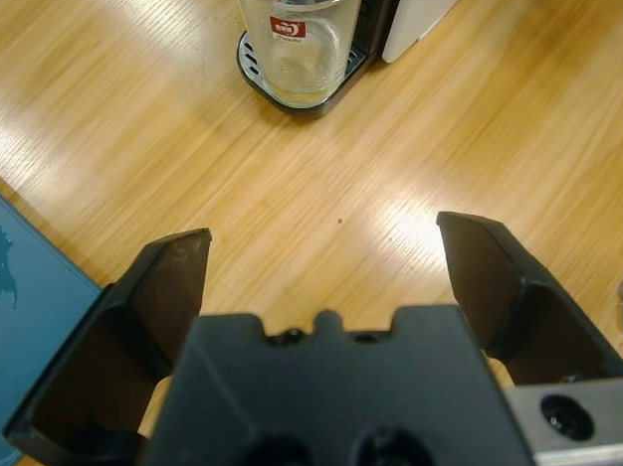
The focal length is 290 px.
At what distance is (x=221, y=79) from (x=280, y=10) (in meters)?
0.120

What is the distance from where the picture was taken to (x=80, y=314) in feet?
0.713

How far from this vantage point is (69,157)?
0.238m

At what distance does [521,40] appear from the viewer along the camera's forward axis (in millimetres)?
266

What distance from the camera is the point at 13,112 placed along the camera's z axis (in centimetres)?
24.2

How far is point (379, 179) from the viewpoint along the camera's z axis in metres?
0.242

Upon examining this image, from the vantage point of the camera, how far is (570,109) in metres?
0.257

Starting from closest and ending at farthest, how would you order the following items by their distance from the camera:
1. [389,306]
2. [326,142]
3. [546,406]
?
[546,406]
[389,306]
[326,142]

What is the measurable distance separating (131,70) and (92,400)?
10.68 inches

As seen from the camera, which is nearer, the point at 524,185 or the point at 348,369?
the point at 348,369

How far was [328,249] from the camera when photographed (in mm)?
232

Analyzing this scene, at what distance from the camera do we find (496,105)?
0.837ft

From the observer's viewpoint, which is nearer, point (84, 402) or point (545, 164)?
point (84, 402)

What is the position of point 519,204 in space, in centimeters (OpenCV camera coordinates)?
(17.2, -2.4, 24.1)

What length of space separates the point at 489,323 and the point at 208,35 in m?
0.294

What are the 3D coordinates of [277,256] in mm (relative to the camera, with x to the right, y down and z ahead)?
(-27, 19, 230)

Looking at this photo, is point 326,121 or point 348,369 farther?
point 326,121

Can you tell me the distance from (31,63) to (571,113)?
1.522 feet

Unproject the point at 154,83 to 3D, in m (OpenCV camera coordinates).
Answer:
(-0.127, -0.121, 0.250)

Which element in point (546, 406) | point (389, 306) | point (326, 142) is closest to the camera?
point (546, 406)

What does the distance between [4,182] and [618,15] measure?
578 mm

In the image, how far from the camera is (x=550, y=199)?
242mm

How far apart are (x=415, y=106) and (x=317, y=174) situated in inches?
4.01
